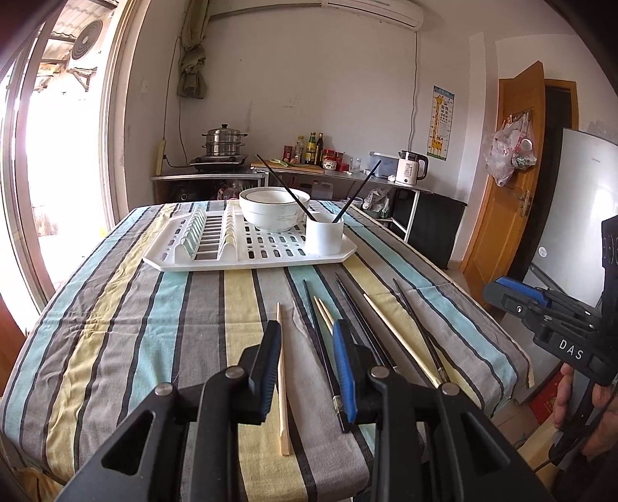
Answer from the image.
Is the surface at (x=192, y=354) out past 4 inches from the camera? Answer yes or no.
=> Yes
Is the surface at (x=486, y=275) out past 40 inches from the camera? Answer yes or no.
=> Yes
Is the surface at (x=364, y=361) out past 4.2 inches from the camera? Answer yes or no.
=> No
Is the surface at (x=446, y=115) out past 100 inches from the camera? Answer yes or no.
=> No
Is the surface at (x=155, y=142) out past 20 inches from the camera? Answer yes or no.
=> Yes
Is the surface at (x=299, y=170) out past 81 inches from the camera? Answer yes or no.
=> No
